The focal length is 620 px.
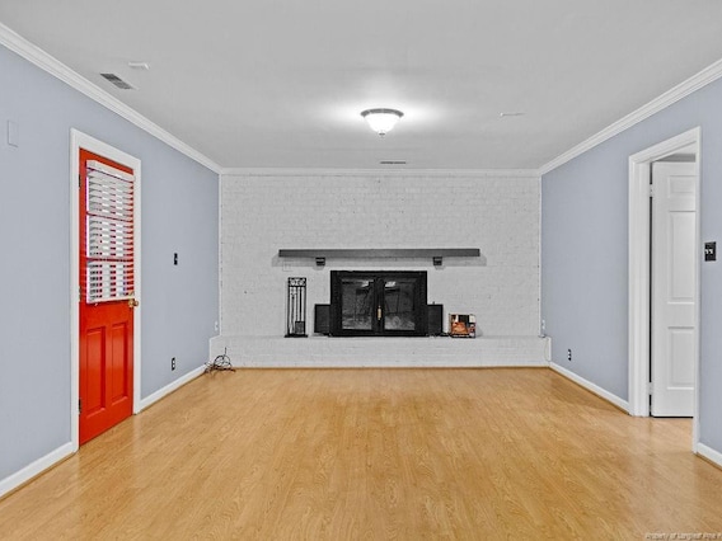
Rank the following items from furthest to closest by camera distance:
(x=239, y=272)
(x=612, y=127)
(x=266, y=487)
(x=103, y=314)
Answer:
1. (x=239, y=272)
2. (x=612, y=127)
3. (x=103, y=314)
4. (x=266, y=487)

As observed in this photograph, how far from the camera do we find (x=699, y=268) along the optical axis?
162 inches

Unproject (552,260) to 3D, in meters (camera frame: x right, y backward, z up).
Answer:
(2.39, -7.67, 0.12)

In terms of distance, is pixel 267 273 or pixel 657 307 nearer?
pixel 657 307

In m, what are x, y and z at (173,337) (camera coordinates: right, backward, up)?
(-1.91, -6.35, -0.68)

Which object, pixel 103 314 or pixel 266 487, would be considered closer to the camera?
pixel 266 487

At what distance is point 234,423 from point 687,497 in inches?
128

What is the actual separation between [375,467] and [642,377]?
2.62 m

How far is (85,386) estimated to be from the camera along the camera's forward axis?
441cm

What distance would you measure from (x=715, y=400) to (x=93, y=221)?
440 centimetres

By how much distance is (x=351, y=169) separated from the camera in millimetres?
8185

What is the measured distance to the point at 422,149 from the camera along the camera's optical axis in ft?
22.4

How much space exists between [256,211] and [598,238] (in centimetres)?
437

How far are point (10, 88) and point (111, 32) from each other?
68cm

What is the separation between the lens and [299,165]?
7.95 metres

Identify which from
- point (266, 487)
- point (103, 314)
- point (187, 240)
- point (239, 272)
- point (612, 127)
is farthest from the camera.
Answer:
point (239, 272)

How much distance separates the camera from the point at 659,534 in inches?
112

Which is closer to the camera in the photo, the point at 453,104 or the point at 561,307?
the point at 453,104

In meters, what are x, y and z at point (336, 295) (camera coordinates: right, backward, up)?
(-0.33, -8.19, -0.33)

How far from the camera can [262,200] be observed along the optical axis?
8274mm

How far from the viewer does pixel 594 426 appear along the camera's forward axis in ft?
15.9

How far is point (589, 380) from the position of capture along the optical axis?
20.7 ft

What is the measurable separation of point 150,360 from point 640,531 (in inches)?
170
